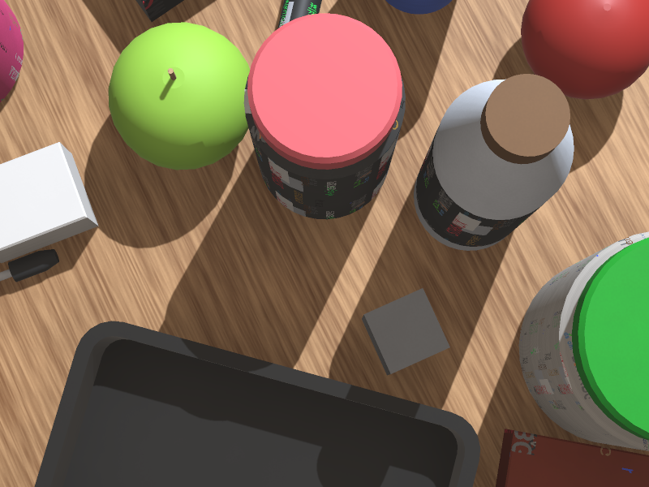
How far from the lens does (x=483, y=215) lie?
1.466ft

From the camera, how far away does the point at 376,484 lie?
0.528 m

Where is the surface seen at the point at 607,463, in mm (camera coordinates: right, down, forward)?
(129, 101, 505)

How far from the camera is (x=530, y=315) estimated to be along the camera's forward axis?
518 millimetres

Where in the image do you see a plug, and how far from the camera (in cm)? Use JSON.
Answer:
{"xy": [30, 265], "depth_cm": 53.4}

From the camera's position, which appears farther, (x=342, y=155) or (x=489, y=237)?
(x=489, y=237)

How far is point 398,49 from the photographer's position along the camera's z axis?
0.560 m

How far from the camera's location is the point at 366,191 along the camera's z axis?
1.644 ft

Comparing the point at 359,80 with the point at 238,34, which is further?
the point at 238,34

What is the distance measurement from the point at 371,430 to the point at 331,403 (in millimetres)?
23

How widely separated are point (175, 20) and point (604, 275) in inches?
10.25

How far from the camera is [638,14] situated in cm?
49.9

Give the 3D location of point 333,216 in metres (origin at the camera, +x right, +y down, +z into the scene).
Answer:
(0.005, -0.013, 0.535)

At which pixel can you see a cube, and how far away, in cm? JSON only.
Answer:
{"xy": [405, 331], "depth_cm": 51.0}

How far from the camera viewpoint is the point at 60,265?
1.787ft

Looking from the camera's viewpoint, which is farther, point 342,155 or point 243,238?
point 243,238

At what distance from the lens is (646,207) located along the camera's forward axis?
0.549 m

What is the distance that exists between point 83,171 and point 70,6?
0.283 feet

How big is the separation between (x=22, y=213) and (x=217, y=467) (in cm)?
15.1
